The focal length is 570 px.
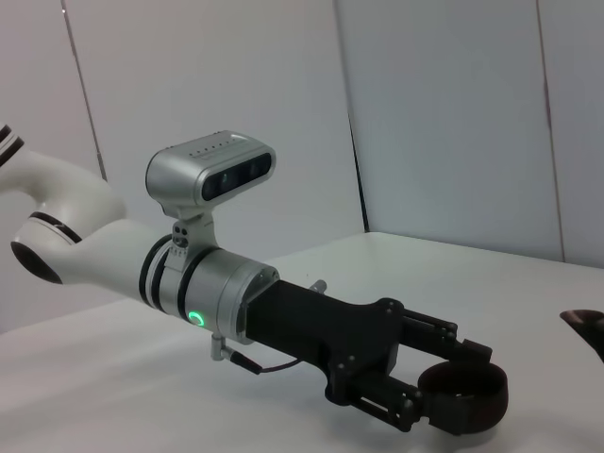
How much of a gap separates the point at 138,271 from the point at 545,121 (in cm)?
46.3

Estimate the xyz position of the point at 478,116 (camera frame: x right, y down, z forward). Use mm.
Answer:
(210, -138, 713)

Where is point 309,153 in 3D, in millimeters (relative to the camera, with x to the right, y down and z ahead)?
(1, -123, 939)

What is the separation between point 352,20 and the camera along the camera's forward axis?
34.98 inches

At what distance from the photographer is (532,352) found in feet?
1.48

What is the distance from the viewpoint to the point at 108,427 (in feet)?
1.45

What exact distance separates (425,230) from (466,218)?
9.9cm

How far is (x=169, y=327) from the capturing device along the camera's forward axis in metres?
0.66

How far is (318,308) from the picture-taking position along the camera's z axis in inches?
14.21

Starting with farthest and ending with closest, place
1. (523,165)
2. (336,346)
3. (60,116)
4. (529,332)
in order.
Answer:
(60,116) > (523,165) > (529,332) > (336,346)

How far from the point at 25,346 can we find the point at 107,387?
22.0cm

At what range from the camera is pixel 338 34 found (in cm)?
93.4

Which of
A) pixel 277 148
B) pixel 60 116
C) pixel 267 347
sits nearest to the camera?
pixel 267 347

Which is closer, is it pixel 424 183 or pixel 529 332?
pixel 529 332

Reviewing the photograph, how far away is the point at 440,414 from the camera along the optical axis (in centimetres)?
31.8

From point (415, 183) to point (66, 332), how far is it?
0.52 metres

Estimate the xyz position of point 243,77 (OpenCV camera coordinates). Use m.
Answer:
(-0.098, -0.229, 0.875)

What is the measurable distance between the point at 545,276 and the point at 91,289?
1.934ft

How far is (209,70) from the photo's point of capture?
851 millimetres

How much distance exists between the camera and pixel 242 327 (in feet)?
1.22

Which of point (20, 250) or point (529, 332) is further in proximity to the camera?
point (529, 332)

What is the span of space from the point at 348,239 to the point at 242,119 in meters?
0.27

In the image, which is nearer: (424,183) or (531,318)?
(531,318)
